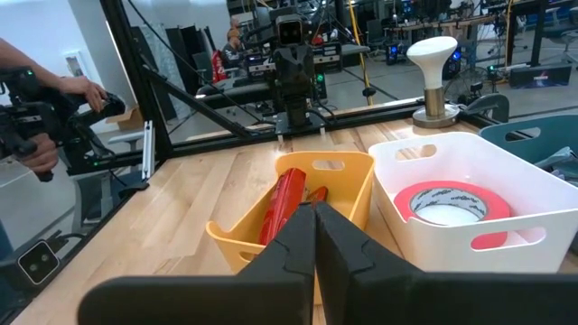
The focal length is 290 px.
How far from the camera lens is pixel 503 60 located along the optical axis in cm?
355.8

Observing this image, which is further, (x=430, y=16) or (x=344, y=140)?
(x=430, y=16)

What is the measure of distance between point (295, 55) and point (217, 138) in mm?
331

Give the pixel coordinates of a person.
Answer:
(41, 157)

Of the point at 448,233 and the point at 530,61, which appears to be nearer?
the point at 448,233

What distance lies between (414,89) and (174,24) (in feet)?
11.88

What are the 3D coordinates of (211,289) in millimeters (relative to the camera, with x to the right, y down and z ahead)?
(-9, 15, 34)

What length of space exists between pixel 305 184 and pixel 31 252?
0.36 meters

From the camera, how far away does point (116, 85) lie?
3.62 meters

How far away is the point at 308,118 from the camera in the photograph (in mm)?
753

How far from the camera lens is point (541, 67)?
3.43 meters

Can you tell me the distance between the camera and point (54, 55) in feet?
11.00

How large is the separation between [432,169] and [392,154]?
0.06 m

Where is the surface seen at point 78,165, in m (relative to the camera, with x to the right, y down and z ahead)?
(-0.540, 0.003, 0.752)

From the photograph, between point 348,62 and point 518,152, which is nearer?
point 518,152

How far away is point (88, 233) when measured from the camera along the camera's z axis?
0.46 m

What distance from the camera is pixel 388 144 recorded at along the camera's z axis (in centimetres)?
39.8

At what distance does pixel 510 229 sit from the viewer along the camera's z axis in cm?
22.1
